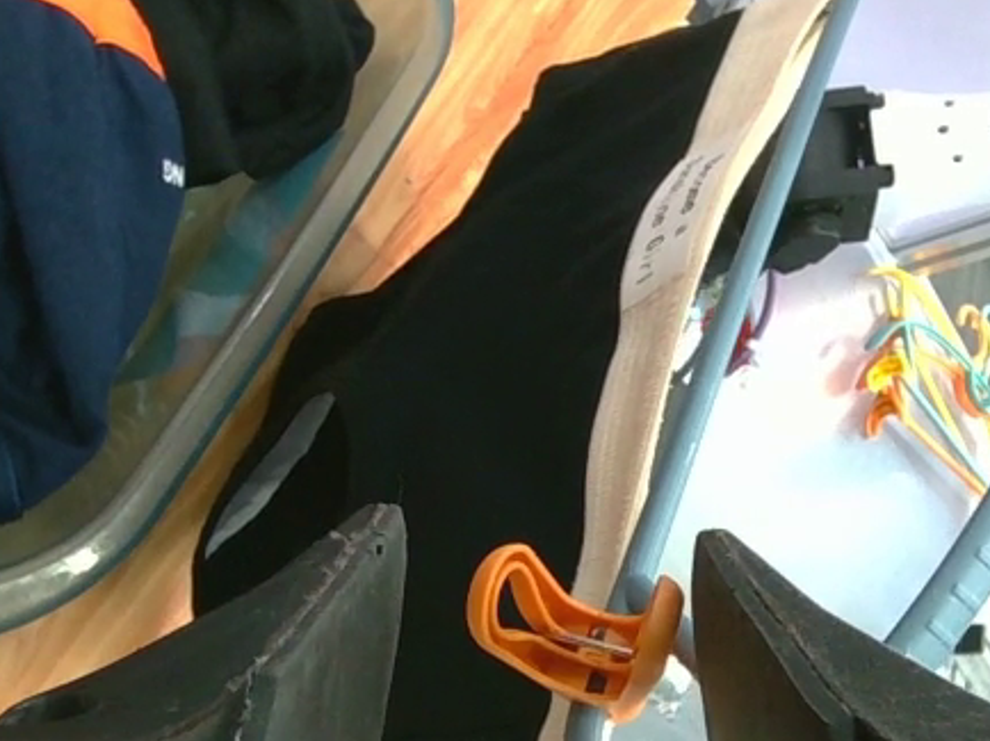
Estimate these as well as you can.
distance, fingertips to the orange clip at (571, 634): 16 millimetres
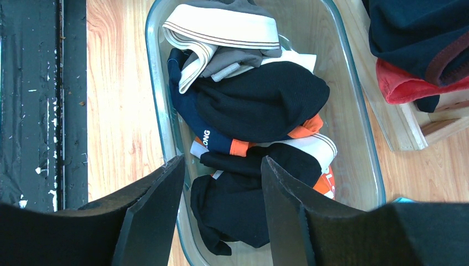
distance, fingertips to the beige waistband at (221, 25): 163 millimetres
